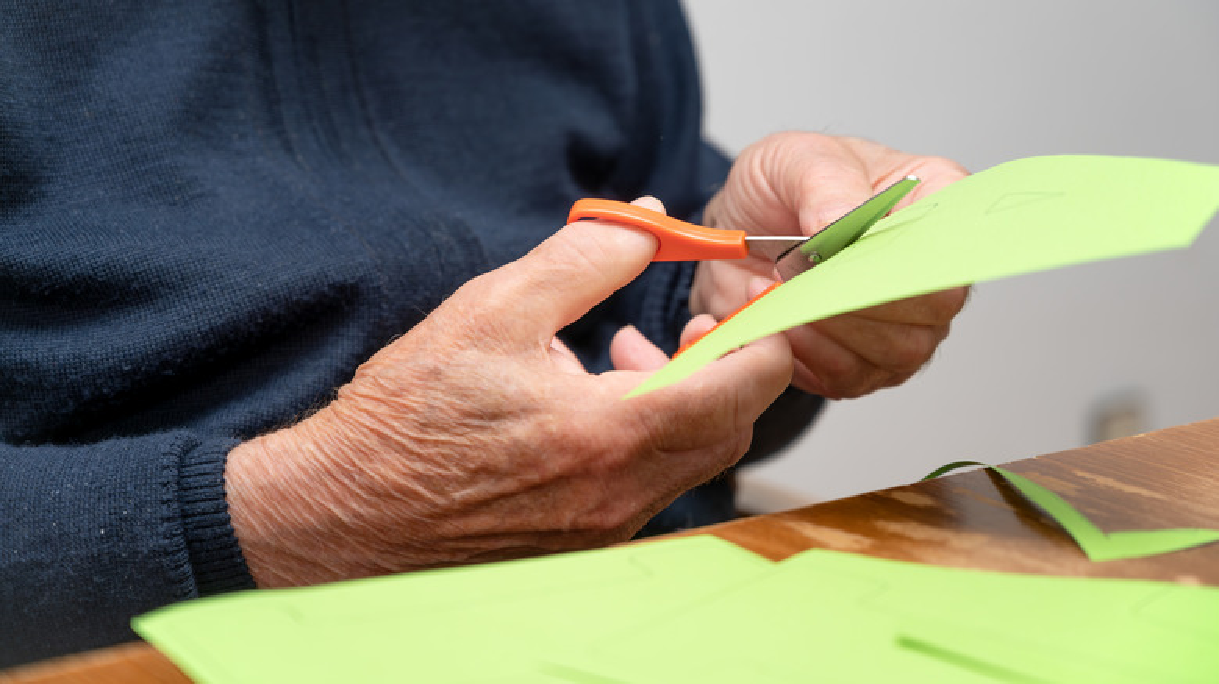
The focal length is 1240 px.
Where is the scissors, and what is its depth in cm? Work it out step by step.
Position in the image: (743, 242)
Endpoints: (568, 220), (911, 189)
Size in the image = √((911 - 568)² + (220 - 189)²) = 344 px
True size ≈ 11.0 cm
Distance from the camera = focal length × true size / size in the image = 1240 × 11.0 / 344 = 39.7 cm
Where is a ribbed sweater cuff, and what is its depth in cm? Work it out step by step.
Position in the image: (210, 522)
Endpoints: (197, 447), (222, 592)
Size in the image = √((222 - 197)² + (592 - 447)²) = 147 px
True size ≈ 4.6 cm
Distance from the camera = focal length × true size / size in the image = 1240 × 4.6 / 147 = 38.8 cm
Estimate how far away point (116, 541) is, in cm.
38.1
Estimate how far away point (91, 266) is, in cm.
44.3
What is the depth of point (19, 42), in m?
0.458
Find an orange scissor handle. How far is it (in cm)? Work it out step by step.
Position in the image: (668, 231)
Endpoints: (572, 205), (747, 255)
Size in the image = √((747 - 572)² + (255 - 205)²) = 182 px
True size ≈ 5.8 cm
Distance from the camera = focal length × true size / size in the image = 1240 × 5.8 / 182 = 39.5 cm
